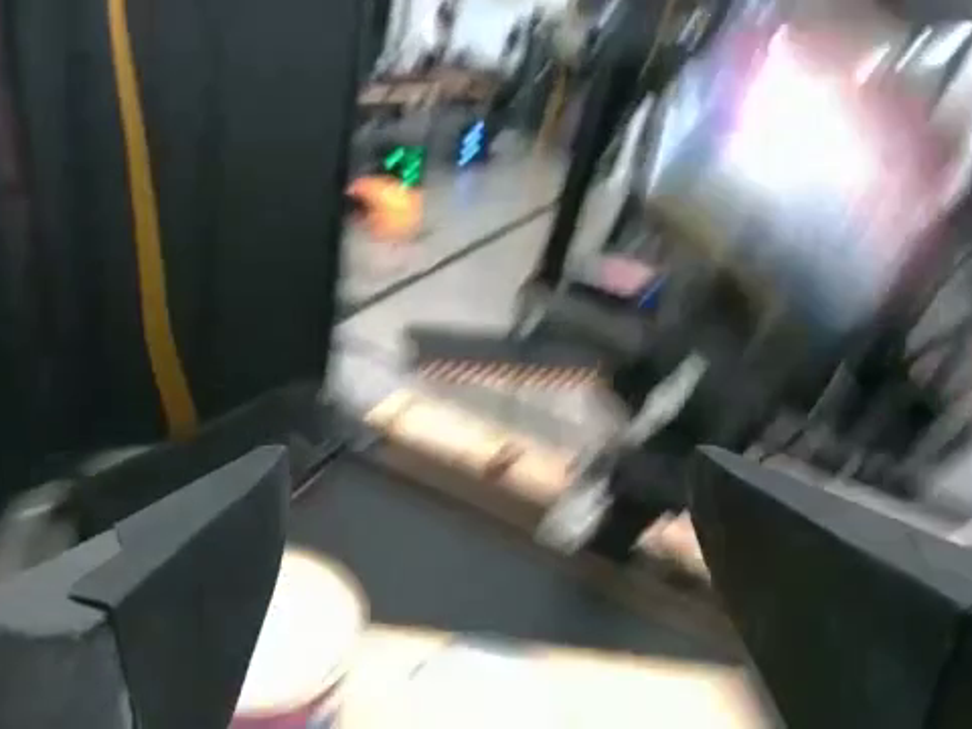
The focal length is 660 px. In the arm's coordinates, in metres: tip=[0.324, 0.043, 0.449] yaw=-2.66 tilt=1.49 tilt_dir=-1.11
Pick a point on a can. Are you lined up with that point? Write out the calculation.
Can: at (308, 671)
Where the gripper would land if lowered vertically: below the image
Gap right in the image ≈ -0.024 m
Gap up in the image ≈ 0.093 m
Image right, in the arm's axes = (cos(yaw), sin(yaw)) = (cos(-2.66), sin(-2.66)) = (-0.886, -0.463)
Image up, in the arm's axes = (-sin(yaw), cos(yaw)) = (0.463, -0.886)
Move = gap right × image right + gap up × image up = -0.024 × (-0.886, -0.463) + 0.093 × (0.463, -0.886) = (0.064, -0.071) m
Target = tip + move = (0.324, 0.043) + (0.064, -0.071) = (0.388, -0.028) m
Length of the move = √(0.064² + (-0.071)²) = 0.096 m
Lined up (within 0.02 m)? 0.096 ≥ 0.02, so no
